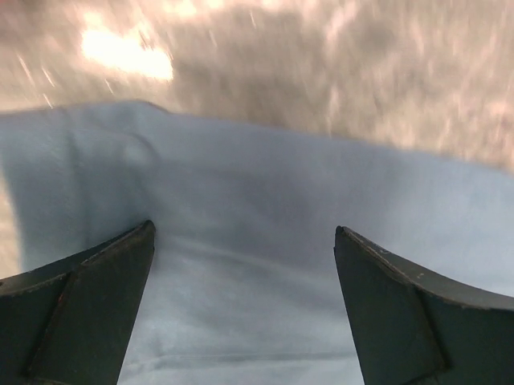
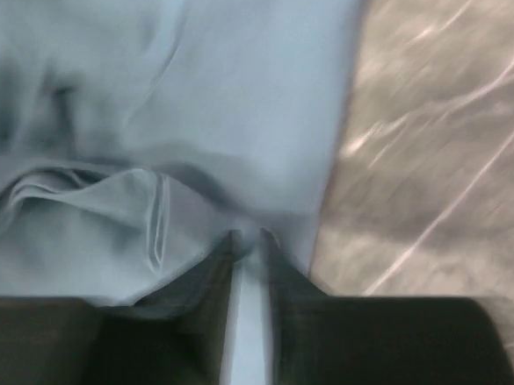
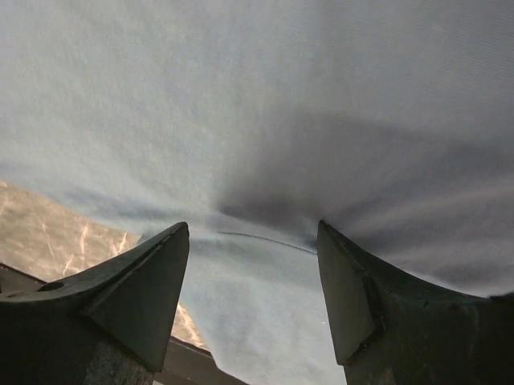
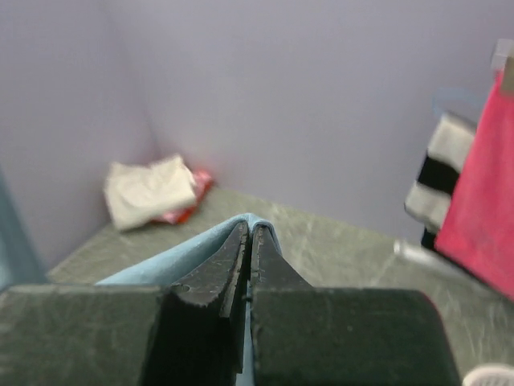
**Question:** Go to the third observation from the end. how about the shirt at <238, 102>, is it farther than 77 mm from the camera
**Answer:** Yep

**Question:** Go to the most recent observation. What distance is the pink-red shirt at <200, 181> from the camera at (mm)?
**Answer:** The pink-red shirt at <200, 181> lies at roughly 975 mm from the camera.

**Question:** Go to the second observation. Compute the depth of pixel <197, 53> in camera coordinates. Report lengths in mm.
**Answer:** Seen from the camera, pixel <197, 53> lies at a depth of 174 mm.

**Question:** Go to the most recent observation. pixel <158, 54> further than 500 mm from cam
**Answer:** Yep

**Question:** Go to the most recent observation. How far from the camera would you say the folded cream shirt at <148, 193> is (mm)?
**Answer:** The folded cream shirt at <148, 193> appears at a camera distance of 901 mm.

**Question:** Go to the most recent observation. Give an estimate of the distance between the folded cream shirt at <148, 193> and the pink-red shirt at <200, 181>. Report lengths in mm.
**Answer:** The distance from the folded cream shirt at <148, 193> to the pink-red shirt at <200, 181> is 158 mm.

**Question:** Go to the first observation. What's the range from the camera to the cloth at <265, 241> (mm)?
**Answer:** The distance from the camera to the cloth at <265, 241> is 166 mm.

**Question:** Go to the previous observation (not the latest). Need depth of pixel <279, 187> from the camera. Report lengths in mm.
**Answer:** The distance from the camera to pixel <279, 187> comes out to 144 mm.

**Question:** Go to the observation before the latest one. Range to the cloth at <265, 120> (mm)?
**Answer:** From where the picture was taken, the cloth at <265, 120> is about 127 mm away.

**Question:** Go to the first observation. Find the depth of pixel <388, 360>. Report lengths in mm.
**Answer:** Pixel <388, 360> lies at roughly 88 mm from the camera.

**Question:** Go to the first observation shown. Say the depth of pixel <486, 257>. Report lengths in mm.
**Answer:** Pixel <486, 257> appears at a camera distance of 194 mm.

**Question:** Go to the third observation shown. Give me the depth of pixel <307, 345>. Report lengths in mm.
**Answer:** From the lens, pixel <307, 345> is about 214 mm away.

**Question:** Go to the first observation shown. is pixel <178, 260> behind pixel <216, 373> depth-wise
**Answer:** Nope

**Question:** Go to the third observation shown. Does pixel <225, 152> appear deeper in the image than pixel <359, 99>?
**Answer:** Yep

